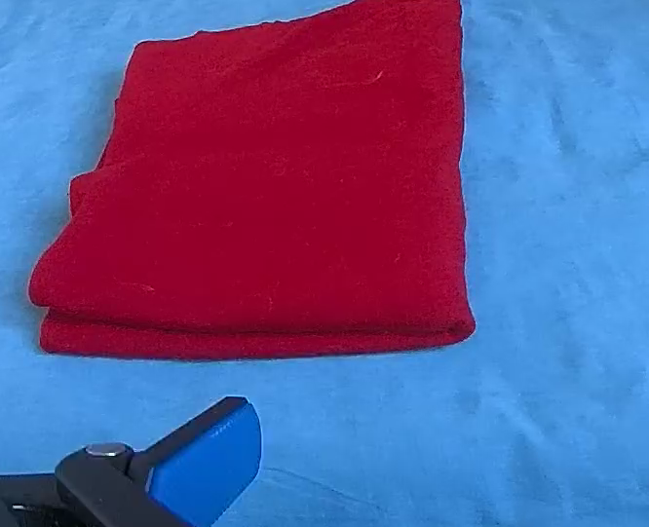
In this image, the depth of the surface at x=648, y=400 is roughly 27.7 cm.
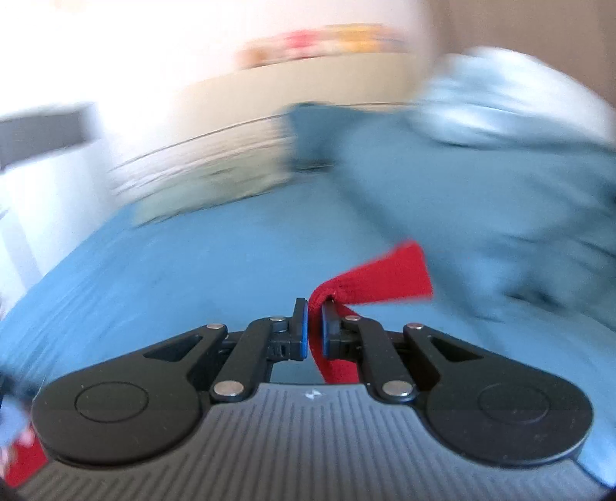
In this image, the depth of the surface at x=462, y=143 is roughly 40.9 cm.
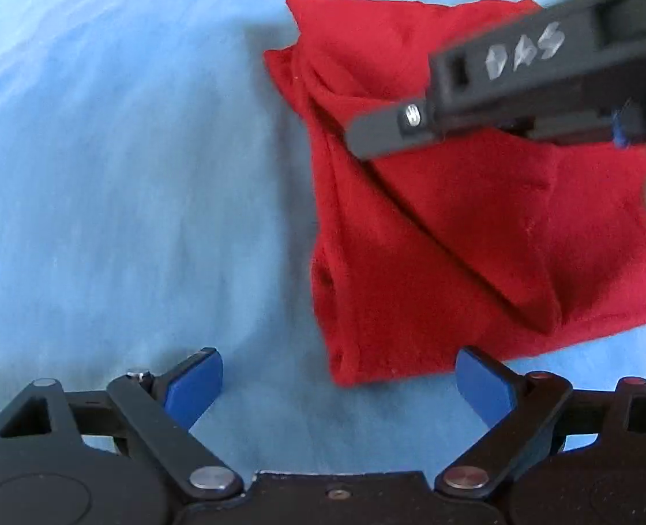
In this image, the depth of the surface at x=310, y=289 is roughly 17.2 cm.
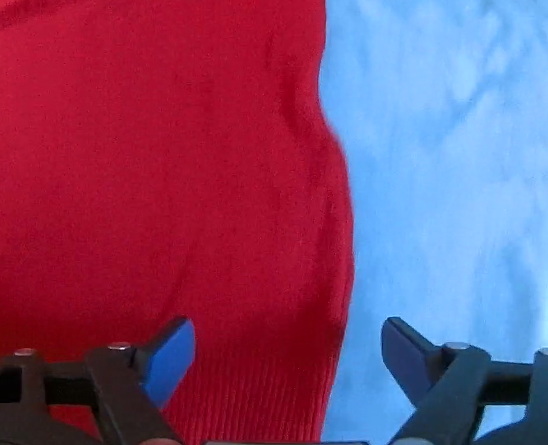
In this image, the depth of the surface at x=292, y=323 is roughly 16.3 cm.
